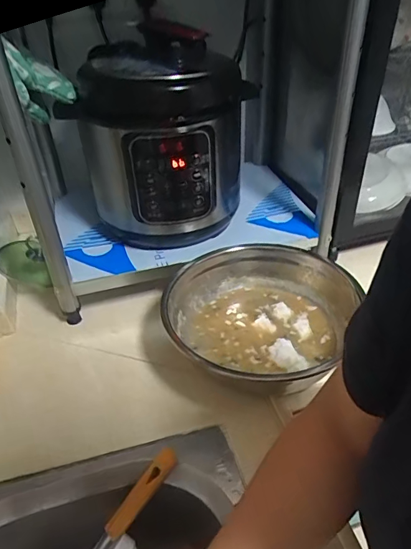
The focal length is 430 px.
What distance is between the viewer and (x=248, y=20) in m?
0.92

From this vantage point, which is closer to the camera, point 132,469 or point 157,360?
point 132,469

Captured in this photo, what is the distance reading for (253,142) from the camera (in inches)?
40.12

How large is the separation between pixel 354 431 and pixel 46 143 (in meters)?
0.70

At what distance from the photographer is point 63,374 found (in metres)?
0.68

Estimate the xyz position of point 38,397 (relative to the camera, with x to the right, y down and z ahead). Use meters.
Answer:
(-0.255, 0.188, 0.653)

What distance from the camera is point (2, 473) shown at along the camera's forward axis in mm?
528

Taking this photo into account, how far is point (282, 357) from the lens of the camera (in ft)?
2.06

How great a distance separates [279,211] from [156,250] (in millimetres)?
271

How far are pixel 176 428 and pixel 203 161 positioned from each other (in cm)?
39.5

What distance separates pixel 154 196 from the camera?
66.5 centimetres

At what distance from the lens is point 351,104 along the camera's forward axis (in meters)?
0.67

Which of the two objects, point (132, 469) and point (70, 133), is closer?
point (132, 469)

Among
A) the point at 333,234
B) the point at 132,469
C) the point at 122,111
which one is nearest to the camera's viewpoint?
the point at 132,469

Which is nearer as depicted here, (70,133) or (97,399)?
(97,399)

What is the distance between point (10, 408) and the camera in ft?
2.08

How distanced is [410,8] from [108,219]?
75.3 centimetres

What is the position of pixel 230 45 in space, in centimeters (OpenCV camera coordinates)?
(5.1, -47.1, 88.2)

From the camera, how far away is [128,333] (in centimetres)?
70.3

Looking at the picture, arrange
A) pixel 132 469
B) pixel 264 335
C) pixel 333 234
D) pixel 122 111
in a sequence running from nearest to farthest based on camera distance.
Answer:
pixel 132 469 → pixel 122 111 → pixel 264 335 → pixel 333 234

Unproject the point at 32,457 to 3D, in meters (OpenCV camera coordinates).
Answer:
(-0.224, 0.236, 0.552)

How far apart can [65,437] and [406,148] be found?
1.01 metres

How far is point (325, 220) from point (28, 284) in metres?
0.56
